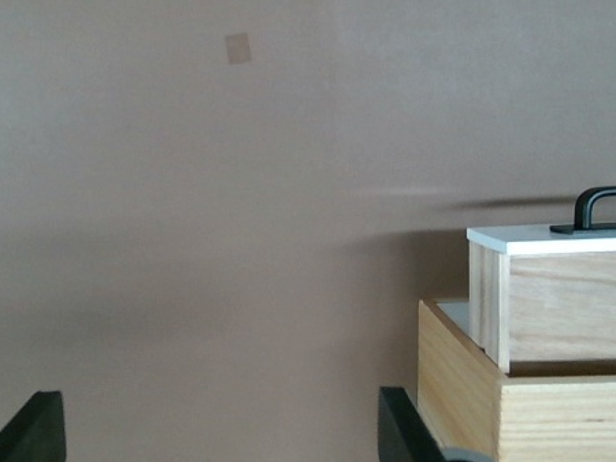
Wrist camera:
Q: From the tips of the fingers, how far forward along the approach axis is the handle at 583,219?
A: about 31.7 cm
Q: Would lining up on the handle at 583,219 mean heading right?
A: yes
